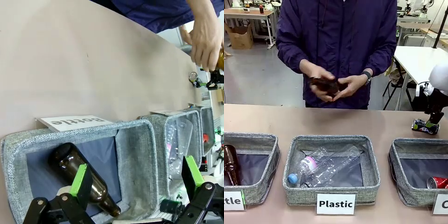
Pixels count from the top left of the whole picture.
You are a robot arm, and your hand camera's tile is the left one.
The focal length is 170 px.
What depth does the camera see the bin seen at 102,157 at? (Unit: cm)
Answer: Approx. 34.7 cm.
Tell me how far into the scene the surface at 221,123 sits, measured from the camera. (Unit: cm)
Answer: Approx. 245.2 cm.
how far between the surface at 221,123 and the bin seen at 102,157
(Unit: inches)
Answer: Approx. 111.2 in.
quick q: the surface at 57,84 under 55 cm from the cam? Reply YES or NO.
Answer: YES.
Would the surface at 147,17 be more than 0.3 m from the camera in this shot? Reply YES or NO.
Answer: YES.
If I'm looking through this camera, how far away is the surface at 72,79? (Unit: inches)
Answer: Approx. 12.6 in.
